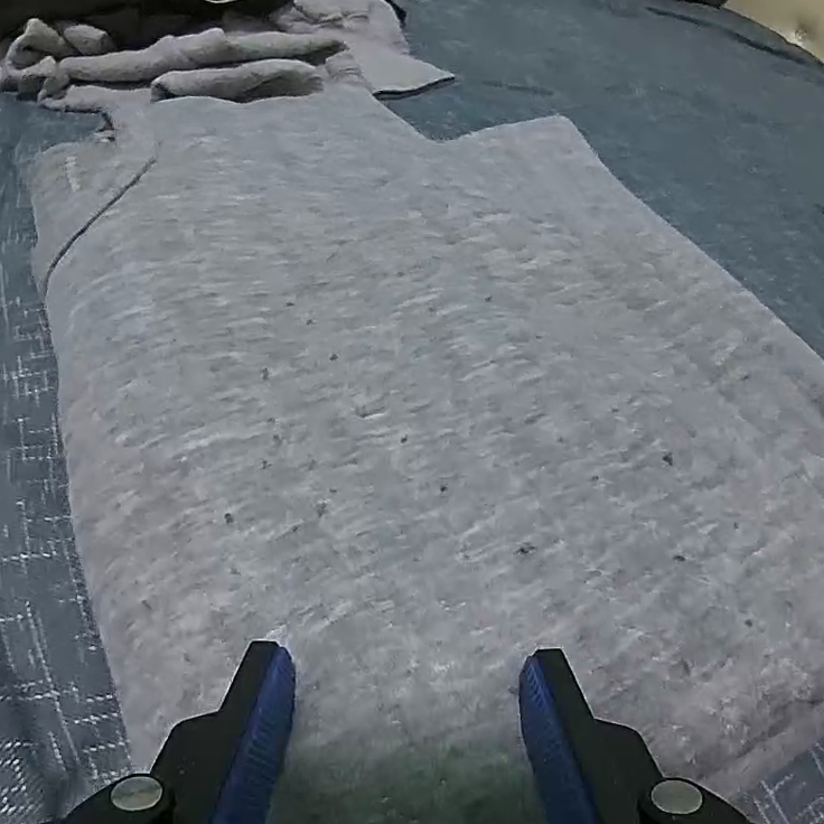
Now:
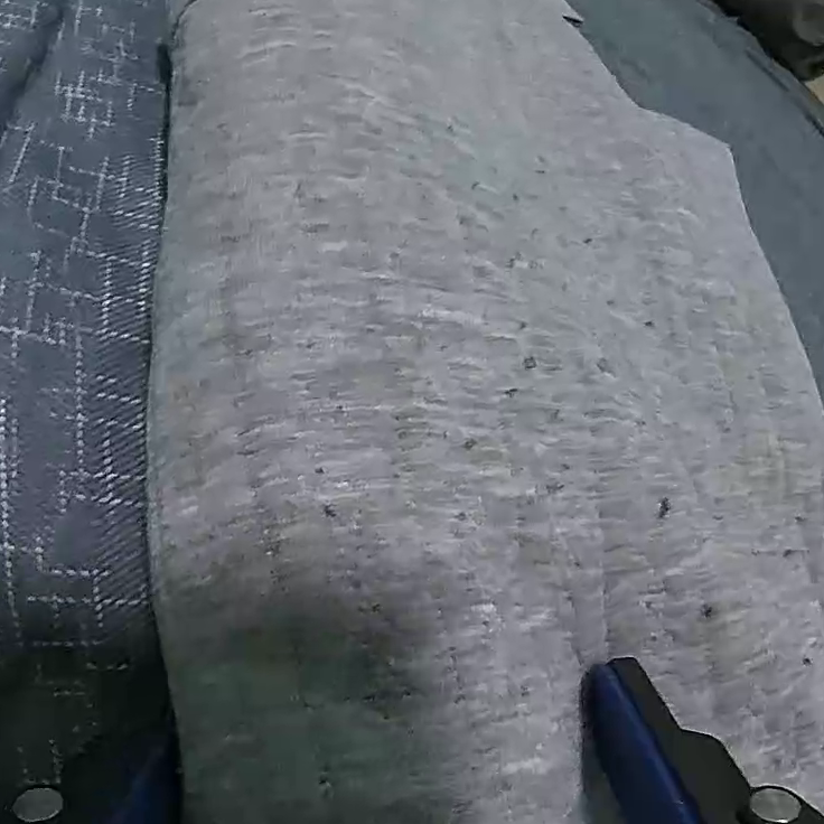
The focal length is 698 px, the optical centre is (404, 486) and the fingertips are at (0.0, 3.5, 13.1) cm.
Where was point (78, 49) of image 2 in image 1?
[11, 339]
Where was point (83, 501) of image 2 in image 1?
[95, 650]
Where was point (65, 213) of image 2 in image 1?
[34, 466]
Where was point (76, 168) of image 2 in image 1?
[34, 431]
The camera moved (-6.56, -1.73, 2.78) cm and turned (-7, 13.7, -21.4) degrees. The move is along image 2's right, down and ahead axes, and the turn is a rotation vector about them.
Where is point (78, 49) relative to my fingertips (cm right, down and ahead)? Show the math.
Match in image 1: (11, 339)
Lens distortion: noticeable, but triangulation still works here
Corrected for the turn = (11, 339) rotated by (7, -13.7, 21.4) degrees = (-148, 9)
Shift in x = -148 - 78 = -226 px
Pixels from centre = -148 - 404 = -552 px
Depth = (focal length * move right - pixels from centre * move ahead) / shift = (698 * (-6.56) - (-552) * 2.78) / (-226) = (-4578.88 - (-1534.56)) / (-226) = -3044.32 / (-226) = 13.5 cm
Right of the camera ≈ -8.2 cm
Down from the camera ≈ -11.0 cm
Offset = (right, down, depth) - fingertips = (-8.2, -11.0, 13.5) - (0.0, 3.5, 13.1) = (-8.2, -14.5, 0.4) cm
Between the fingers? no
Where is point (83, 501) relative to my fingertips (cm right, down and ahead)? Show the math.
Match in image 1: (95, 650)
Lens distortion: too large to triangulate
Depth ≈ 11.1 cm
Right of the camera ≈ -5.5 cm
Down from the camera ≈ 0.2 cm
Offset = (right, down, depth) - fingertips = (-5.5, 0.2, 11.1) - (0.0, 3.5, 13.1) = (-5.5, -3.3, -2.0) cm
Between the fingers? no
